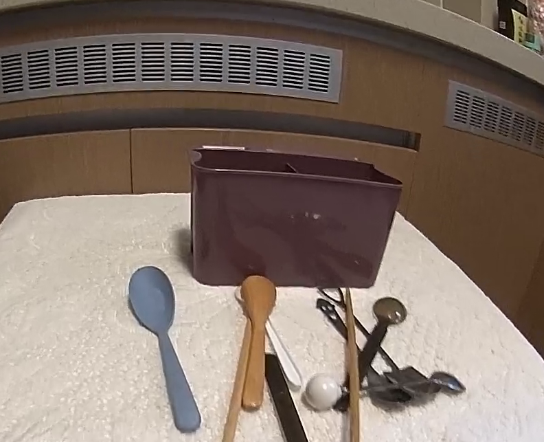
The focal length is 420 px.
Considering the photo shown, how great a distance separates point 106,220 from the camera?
1.559 feet

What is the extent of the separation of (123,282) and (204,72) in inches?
12.70

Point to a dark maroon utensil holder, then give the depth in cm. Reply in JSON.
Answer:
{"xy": [292, 224], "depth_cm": 35.8}

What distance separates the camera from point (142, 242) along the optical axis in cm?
42.5

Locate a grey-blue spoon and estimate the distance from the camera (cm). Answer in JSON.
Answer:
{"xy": [162, 336], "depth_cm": 28.4}

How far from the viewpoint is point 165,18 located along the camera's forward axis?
50.4 cm

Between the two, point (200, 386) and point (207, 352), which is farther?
point (207, 352)

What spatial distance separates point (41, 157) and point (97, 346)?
1.209 ft

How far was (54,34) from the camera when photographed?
1.538 feet

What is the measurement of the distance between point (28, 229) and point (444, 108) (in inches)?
25.15

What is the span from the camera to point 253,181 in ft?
1.10

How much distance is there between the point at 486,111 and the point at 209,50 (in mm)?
476

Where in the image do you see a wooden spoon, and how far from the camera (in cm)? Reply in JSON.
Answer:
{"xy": [257, 336], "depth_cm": 29.4}

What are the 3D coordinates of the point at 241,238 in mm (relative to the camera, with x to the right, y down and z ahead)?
(-26, 14, 354)

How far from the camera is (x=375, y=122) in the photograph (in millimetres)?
629

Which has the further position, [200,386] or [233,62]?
[233,62]

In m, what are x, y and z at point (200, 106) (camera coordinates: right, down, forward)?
(-0.089, -0.158, 0.560)

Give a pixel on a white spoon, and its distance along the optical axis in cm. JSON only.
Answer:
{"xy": [320, 390], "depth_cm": 24.5}

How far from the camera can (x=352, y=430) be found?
0.22 meters

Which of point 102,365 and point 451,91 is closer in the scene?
point 102,365

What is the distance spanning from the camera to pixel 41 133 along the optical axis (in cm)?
51.9
